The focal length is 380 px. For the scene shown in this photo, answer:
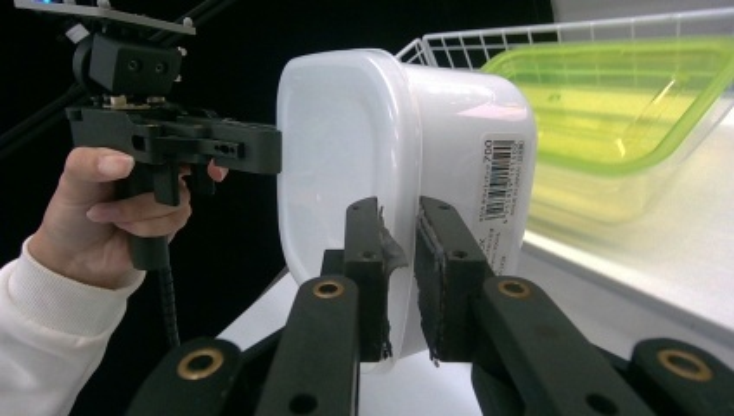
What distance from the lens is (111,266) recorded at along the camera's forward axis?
263mm

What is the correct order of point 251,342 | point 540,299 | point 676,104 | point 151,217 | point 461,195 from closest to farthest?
1. point 540,299
2. point 461,195
3. point 676,104
4. point 151,217
5. point 251,342

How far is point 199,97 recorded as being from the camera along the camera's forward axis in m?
1.034

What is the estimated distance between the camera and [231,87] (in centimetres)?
107.1

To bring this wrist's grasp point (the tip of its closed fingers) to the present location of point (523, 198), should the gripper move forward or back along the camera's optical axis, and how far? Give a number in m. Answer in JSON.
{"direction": "forward", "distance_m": 0.052}

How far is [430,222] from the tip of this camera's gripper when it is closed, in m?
0.021

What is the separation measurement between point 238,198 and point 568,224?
1.115 metres

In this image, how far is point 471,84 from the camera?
0.483 ft

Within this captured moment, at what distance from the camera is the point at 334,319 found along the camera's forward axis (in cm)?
6.1

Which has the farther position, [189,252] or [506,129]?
[189,252]

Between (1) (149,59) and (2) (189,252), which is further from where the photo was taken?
(2) (189,252)

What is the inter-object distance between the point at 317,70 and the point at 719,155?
0.220 metres

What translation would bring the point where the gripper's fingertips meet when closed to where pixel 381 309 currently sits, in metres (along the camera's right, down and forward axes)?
(-0.006, 0.012, -0.036)

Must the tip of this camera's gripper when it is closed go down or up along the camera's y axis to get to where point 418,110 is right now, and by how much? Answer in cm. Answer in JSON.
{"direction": "up", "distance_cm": 3.8}

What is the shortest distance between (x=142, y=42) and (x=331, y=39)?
1059 mm

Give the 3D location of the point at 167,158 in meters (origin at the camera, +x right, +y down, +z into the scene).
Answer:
(-0.104, -0.026, 0.196)

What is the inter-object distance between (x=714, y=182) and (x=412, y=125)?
0.620ft

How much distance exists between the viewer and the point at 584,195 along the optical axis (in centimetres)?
21.6

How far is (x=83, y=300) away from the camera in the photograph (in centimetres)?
26.2

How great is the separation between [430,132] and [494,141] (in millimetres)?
34

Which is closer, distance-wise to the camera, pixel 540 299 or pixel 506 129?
pixel 540 299

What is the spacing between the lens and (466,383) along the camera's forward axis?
37.8cm

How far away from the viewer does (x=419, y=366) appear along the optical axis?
0.412 metres

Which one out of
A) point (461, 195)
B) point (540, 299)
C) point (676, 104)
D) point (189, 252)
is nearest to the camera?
point (540, 299)

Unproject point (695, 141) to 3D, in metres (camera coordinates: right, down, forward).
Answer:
(0.187, -0.038, 0.212)

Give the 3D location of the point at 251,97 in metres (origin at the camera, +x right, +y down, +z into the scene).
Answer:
(-0.338, -0.330, 1.115)

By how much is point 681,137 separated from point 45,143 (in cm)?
118.9
